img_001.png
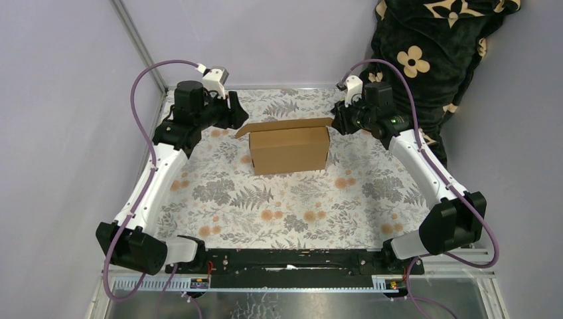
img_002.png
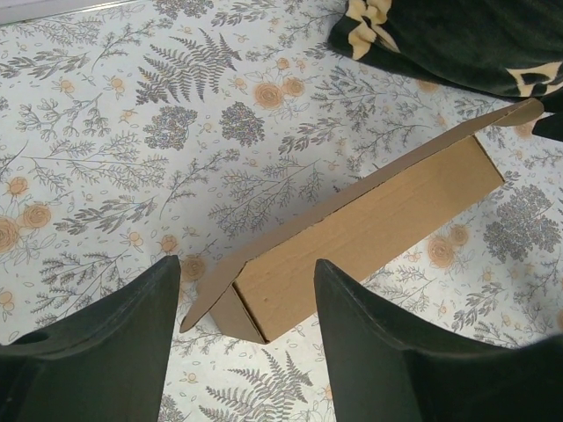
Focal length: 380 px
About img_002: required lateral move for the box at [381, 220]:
Right.
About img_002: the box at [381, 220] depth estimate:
11 inches.
